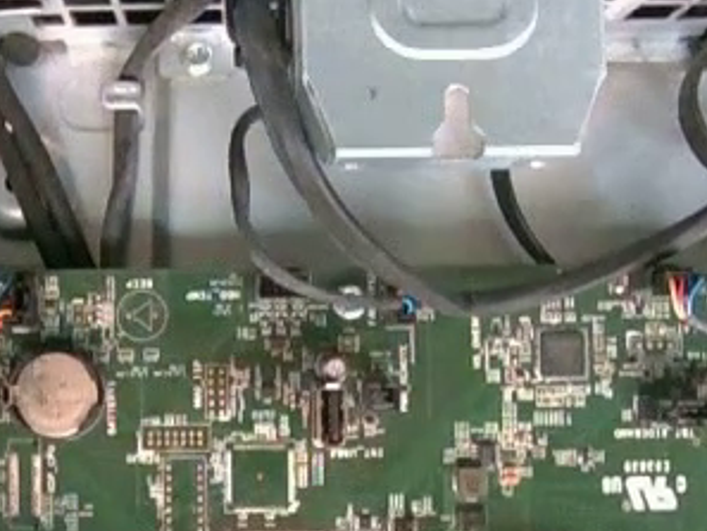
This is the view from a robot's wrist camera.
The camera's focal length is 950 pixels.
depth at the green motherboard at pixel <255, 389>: 227 millimetres.
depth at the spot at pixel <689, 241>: 231 millimetres.
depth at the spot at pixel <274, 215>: 246 millimetres.
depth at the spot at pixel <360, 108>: 153 millimetres.
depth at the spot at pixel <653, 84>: 263 millimetres.
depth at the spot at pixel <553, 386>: 236 millimetres.
